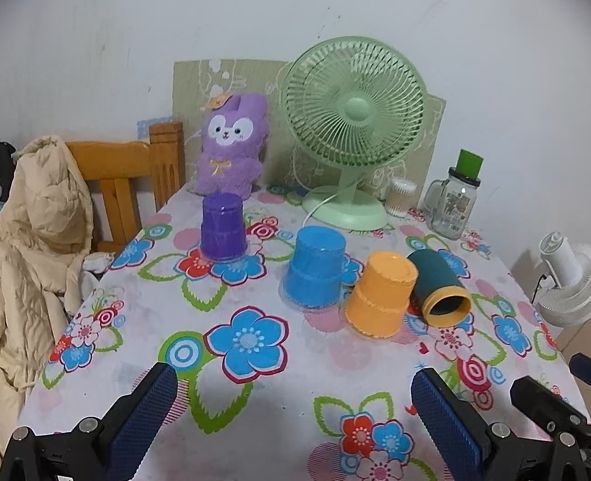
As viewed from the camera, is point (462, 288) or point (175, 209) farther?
point (175, 209)

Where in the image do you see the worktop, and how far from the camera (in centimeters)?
(289, 423), 19.7 centimeters

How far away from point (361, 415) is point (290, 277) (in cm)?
16.5

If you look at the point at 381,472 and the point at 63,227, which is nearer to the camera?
the point at 381,472

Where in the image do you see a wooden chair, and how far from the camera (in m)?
[124,171], 0.571 m

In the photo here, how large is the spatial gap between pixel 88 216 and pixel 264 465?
728 millimetres

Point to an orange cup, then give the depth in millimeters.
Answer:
[381, 295], 263 millimeters

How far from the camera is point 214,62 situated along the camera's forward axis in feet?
1.642

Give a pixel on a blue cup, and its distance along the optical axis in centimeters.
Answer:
[316, 267], 28.9 centimeters

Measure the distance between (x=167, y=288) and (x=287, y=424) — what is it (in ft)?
0.711

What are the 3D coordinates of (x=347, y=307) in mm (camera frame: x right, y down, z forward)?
(58, 73, 300)

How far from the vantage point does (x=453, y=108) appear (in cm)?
53.1

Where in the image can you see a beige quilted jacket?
(24,258)

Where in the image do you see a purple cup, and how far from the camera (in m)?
(223,226), 0.352 m

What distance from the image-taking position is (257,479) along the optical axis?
0.151 metres

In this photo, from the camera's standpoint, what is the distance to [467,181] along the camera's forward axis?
47.5 cm

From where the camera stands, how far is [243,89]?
1.753 feet

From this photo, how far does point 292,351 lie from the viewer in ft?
0.866

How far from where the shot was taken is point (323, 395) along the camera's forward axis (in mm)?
223

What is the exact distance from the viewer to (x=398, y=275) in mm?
260

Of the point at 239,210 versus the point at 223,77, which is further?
the point at 223,77

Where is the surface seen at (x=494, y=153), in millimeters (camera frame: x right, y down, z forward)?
(510, -249, 573)

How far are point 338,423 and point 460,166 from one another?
514 millimetres
